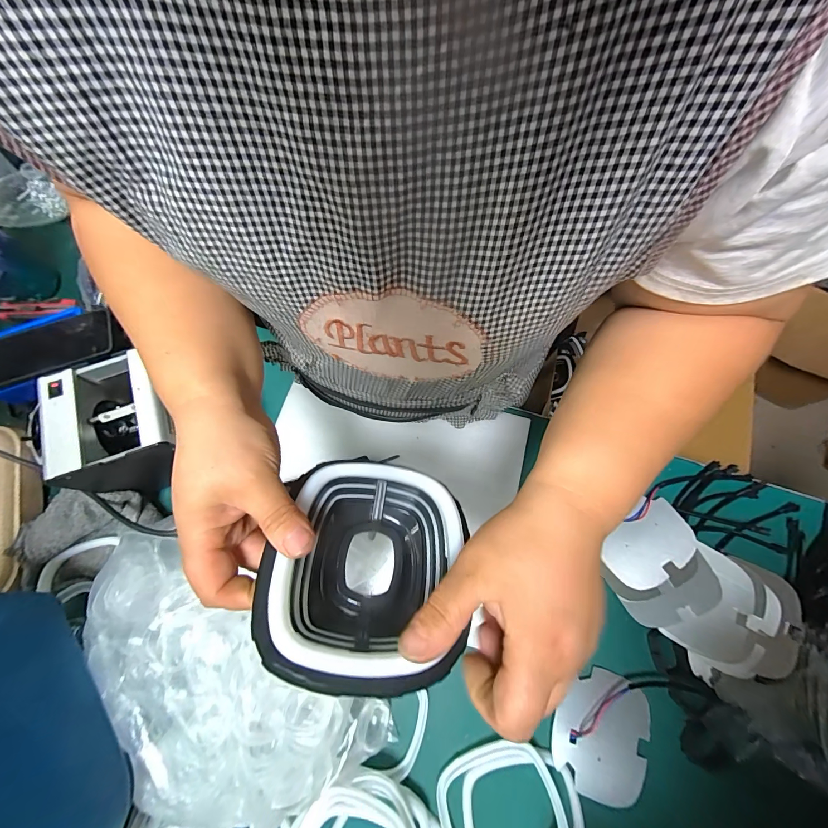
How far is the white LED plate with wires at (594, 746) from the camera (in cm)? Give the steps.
Edge pixels: (602, 667), (602, 805)
True span: about 16.1 cm
Span in pixels = 805 - 667 = 138 px
Focal length: about 360 px
Distance = focal length * true span / span in pixels = 360 * 16.1 / 138 = 42.0 cm
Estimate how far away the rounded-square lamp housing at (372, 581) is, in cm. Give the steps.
Edge pixels: (360, 461), (360, 697)
True span: about 16.1 cm
Span in pixels = 697 - 461 = 236 px
Distance = focal length * true span / span in pixels = 360 * 16.1 / 236 = 24.6 cm
